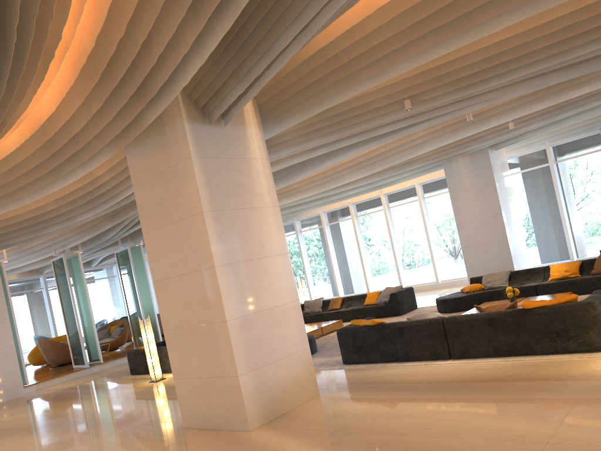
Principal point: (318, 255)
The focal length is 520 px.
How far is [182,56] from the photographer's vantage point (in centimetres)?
433

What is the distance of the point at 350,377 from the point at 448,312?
455cm

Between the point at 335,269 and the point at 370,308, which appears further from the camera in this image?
the point at 335,269

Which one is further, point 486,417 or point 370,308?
point 370,308

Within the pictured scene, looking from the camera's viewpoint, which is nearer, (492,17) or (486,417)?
(486,417)

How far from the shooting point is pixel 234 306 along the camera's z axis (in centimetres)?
591

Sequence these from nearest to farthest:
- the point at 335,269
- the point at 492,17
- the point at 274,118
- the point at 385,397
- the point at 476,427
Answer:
1. the point at 476,427
2. the point at 492,17
3. the point at 385,397
4. the point at 274,118
5. the point at 335,269

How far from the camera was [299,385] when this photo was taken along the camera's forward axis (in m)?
6.47

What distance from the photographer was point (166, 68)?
4.65 m

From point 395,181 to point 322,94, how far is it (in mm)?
9663

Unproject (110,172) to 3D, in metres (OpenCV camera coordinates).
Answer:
(-3.39, -1.35, 8.49)

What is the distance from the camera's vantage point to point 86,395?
35.4 feet

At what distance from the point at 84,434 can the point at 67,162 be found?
380 centimetres

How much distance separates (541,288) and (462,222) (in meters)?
3.70

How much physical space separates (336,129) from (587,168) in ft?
30.5

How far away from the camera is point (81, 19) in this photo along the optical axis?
4.63m

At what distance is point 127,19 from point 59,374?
41.2 ft

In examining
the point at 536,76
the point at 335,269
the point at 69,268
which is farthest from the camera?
the point at 335,269

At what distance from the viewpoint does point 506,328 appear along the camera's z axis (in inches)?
254

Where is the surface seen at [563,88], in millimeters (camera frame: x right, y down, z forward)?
(4166, -2839, 8844)

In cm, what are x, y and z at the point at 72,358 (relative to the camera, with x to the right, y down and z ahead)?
(-709, 297, 1500)

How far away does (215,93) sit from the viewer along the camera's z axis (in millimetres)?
5640

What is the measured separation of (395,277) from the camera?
18163mm
